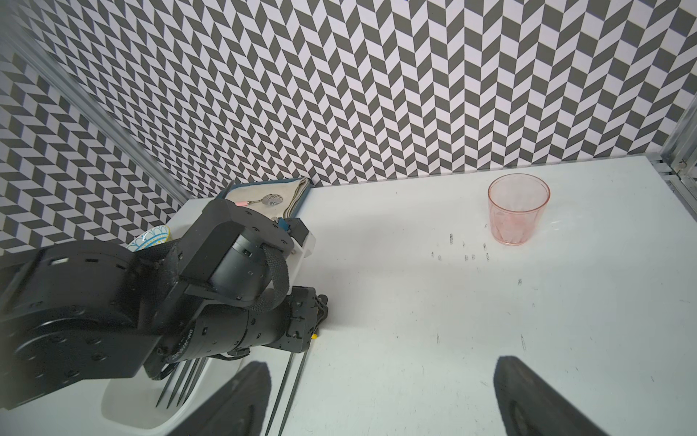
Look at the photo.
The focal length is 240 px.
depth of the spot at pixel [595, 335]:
0.274 metres
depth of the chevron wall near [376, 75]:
0.434 metres
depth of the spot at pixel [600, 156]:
0.442 metres
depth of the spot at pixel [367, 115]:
0.488 metres
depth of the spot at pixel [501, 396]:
0.085 metres
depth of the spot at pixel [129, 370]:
0.162 metres
